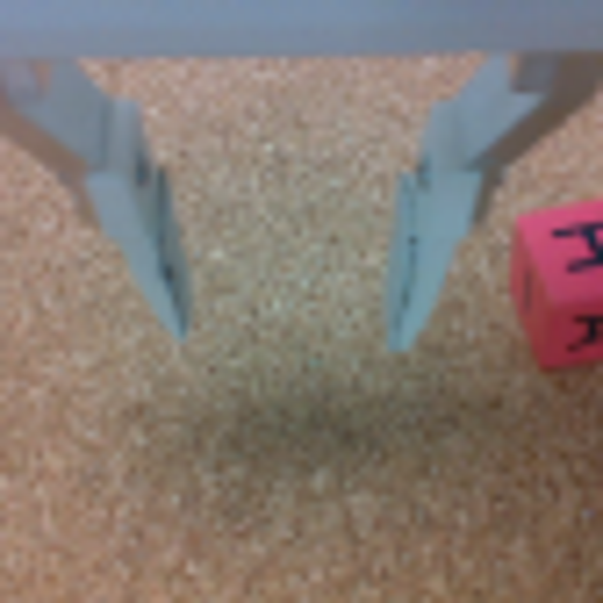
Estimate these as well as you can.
farther object (the spot at pixel column 326, row 326 | the spot at pixel column 376, row 82): The spot at pixel column 376, row 82
depth to the spot at pixel column 297, row 118: 32.4 cm
Distance (the spot at pixel column 211, row 240, the spot at pixel column 326, row 326): 6.3 cm
the spot at pixel column 398, row 491 or the spot at pixel column 570, row 132 nearer camera: The spot at pixel column 398, row 491
the spot at pixel column 376, row 82 ↔ the spot at pixel column 398, row 491 distance: 18.9 cm
distance from camera to the spot at pixel column 211, row 240: 28.7 cm
